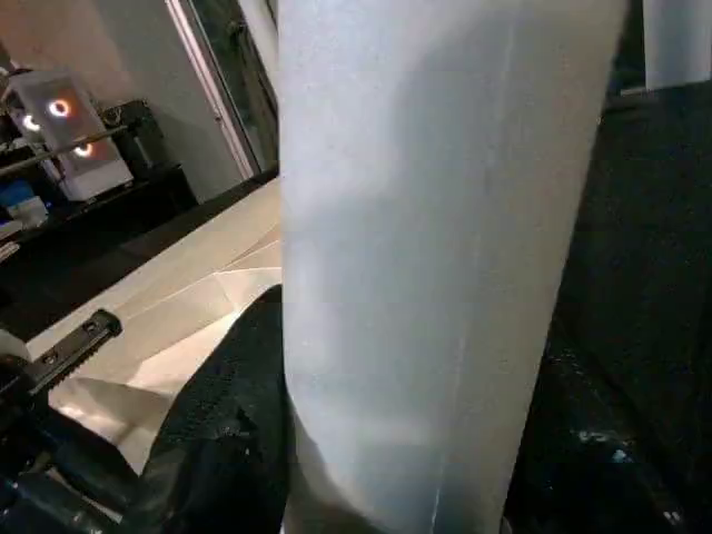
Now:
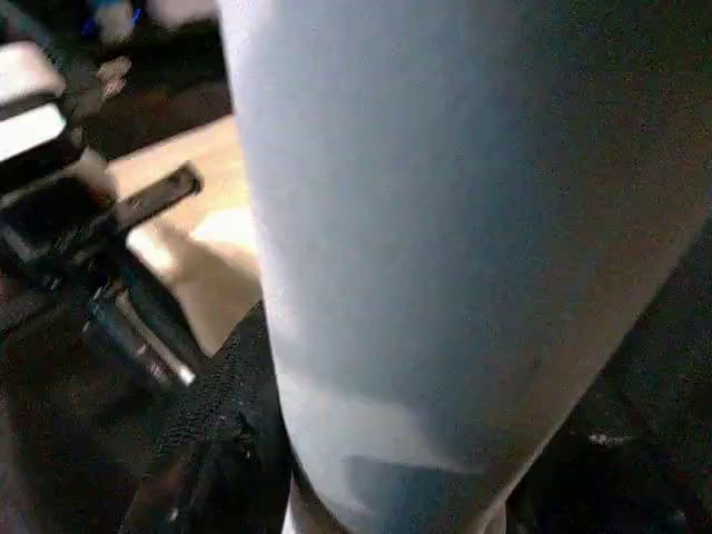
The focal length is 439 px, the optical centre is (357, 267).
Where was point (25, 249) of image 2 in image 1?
out of view
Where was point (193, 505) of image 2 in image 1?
on the gripper
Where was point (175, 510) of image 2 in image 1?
on the gripper
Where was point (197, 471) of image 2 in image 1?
on the gripper
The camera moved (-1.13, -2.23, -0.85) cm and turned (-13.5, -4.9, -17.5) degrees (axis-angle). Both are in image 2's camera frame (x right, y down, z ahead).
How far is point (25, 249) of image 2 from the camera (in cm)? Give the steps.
In image 1: out of view, so can't triangulate
Depth by eye ≈ 17.9 cm
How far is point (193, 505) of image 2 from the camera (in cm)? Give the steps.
In image 1: it moves with the camera, so can't triangulate
Depth by eye ≈ 5.7 cm
